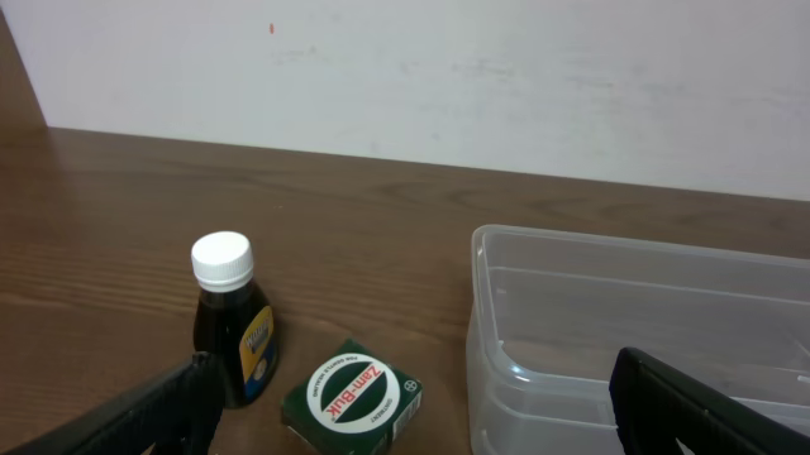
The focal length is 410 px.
Counting everything to the gripper's right as seen by the camera, is the bottle seen at (234, 334) one of the things counted? Format: JSON
Answer: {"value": "no"}
Does the left side of the frame lie nearer to the container seen at (584, 296) than the right side does? Format: JSON
Answer: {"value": "no"}
